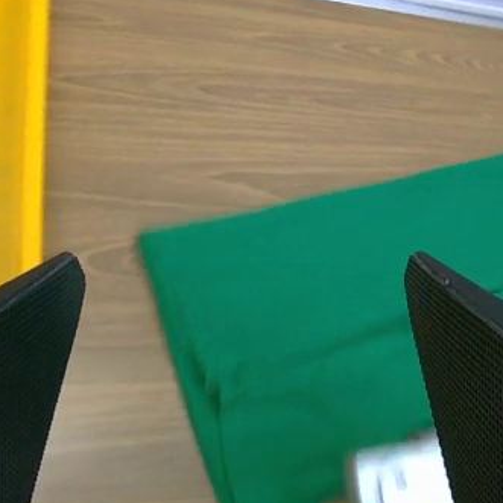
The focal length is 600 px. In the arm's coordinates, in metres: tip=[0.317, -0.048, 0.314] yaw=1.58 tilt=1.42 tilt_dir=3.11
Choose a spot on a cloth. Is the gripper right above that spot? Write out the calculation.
Cloth: pixel (283, 301)
Spot straight below the gripper: (121, 432)
Error right in the image: about 0.116 m
Error up in the image: about 0.104 m
Image right, in the arm's axes = (cos(yaw), sin(yaw)) = (cos(1.58), sin(1.58)) = (-0.009, 1.000)
Image up, in the arm's axes = (-sin(yaw), cos(yaw)) = (-1.000, -0.009)
Move = error right * image right + error up * image up = 0.116 * (-0.009, 1.000) + 0.104 * (-1.000, -0.009) = (-0.105, 0.115) m
Target = tip + move = (0.317, -0.048) + (-0.105, 0.115) = (0.212, 0.067) m
Length of the move = sqrt((-0.105)^2 + 0.115^2) = 0.156 m
Lined up (within 0.02 m)? 0.156 >= 0.02, so no
